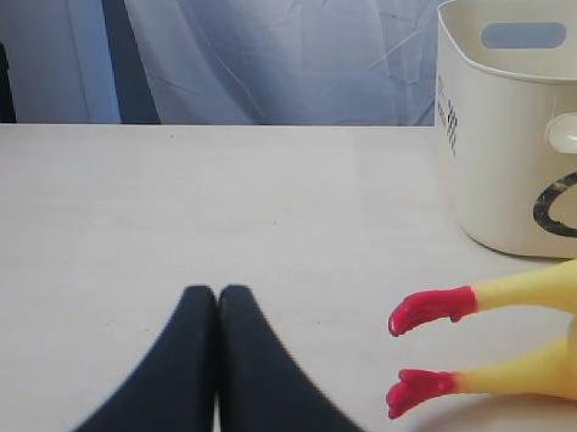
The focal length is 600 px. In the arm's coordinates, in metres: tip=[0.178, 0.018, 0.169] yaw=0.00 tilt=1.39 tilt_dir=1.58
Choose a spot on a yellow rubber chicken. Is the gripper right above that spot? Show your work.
Yellow rubber chicken: pixel (564, 368)
Spot straight below the gripper: below the picture
Offset right in the picture ≈ 0.175 m
Offset up in the picture ≈ 0.132 m
Picture right, in the arm's axes = (cos(yaw), sin(yaw)) = (cos(0.00), sin(0.00)) = (1.000, 0.000)
Picture up, in the arm's axes = (-sin(yaw), cos(yaw)) = (0.000, 1.000)
Move = offset right × picture right + offset up × picture up = 0.175 × (1.000, 0.000) + 0.132 × (0.000, 1.000) = (0.175, 0.132) m
Target = tip + move = (0.178, 0.018) + (0.175, 0.132) = (0.353, 0.150) m
Length of the move = √(0.175² + 0.132²) = 0.219 m
Lined up (within 0.02 m)? 0.219 ≥ 0.02, so no
